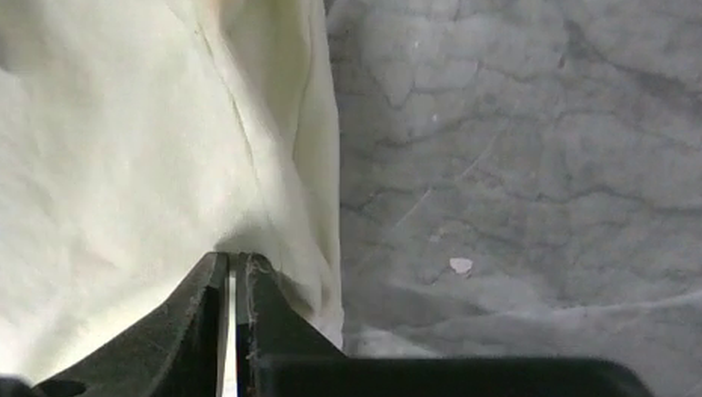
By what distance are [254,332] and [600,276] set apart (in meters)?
0.07

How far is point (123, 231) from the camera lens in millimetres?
158

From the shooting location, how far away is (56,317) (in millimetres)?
180

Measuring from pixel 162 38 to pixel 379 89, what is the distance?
47 millimetres

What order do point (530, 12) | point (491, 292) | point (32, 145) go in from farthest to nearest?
point (32, 145) → point (491, 292) → point (530, 12)

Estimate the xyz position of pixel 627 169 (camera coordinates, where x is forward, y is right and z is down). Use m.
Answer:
(0.117, 0.046, -0.005)

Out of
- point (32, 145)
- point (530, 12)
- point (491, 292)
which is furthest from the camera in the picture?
point (32, 145)

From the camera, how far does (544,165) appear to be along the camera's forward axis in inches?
4.76

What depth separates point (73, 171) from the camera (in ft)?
0.51

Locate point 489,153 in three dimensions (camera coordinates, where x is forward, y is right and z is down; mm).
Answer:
(123, 25, -8)

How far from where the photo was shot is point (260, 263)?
141mm

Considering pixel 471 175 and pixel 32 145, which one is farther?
pixel 32 145

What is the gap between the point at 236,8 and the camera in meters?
0.12

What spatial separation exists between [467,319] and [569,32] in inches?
2.38

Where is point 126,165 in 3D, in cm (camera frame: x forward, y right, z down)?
(15.0, -5.3, -0.8)

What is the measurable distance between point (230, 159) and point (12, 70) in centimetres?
6.1

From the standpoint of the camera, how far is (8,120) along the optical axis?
0.16 meters

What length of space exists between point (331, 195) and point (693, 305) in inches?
2.66

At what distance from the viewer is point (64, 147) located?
15.4 centimetres

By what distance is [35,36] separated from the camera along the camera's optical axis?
5.65 inches

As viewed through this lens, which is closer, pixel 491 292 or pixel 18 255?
pixel 491 292

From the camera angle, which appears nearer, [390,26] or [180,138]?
[390,26]

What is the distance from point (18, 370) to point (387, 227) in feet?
0.44
